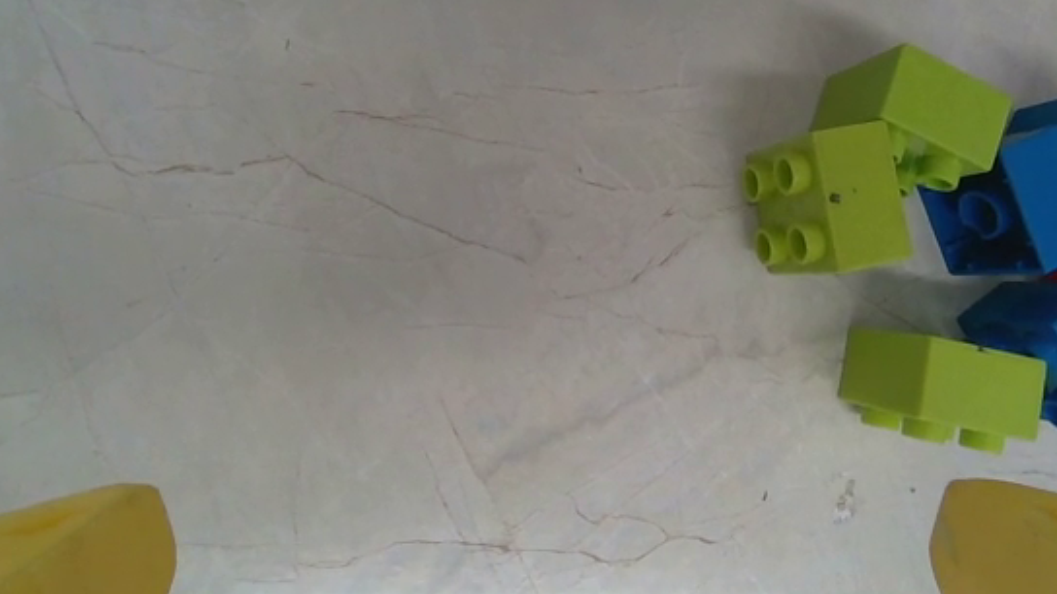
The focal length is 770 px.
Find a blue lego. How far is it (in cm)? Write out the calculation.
Position in the image: (1024, 218)
Edges: (995, 166), (1035, 273)
Size in the image = √((1035 − 995)² + (273 − 166)²) = 114 px
Actual size ≈ 2.7 cm
Depth = focal length × actual size ÷ size in the image = 770 × 2.7 ÷ 114 = 18.2 cm
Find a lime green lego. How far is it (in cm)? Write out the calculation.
Position in the image: (947, 117)
Edges: (830, 77), (992, 161)
Size in the image = √((992 − 830)² + (161 − 77)²) = 182 px
Actual size ≈ 4.4 cm
Depth = focal length × actual size ÷ size in the image = 770 × 4.4 ÷ 182 = 18.6 cm
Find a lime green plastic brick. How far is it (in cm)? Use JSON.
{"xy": [824, 193], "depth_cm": 16.5}
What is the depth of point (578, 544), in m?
0.181
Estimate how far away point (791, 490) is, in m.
0.193
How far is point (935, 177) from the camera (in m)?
0.177
